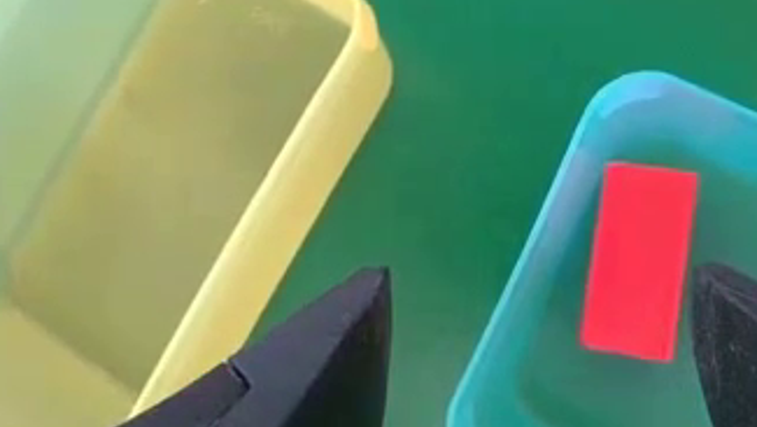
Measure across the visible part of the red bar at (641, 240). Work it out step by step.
Real span ≈ 6.4 cm
Edges: (624, 354), (653, 167)
Span in the image = √((653 - 624)² + (354 - 167)²) = 189 px
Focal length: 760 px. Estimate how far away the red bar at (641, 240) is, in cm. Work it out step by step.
Distance from the camera = focal length · real span / span in the image = 760 · 6.4 / 189 = 25.7 cm
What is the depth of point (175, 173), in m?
0.326
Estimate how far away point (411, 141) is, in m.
0.312
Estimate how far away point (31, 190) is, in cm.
31.9
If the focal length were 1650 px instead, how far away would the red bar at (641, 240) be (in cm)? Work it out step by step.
Distance from the camera = focal length · real span / span in the image = 1650 · 6.4 / 189 = 55.9 cm
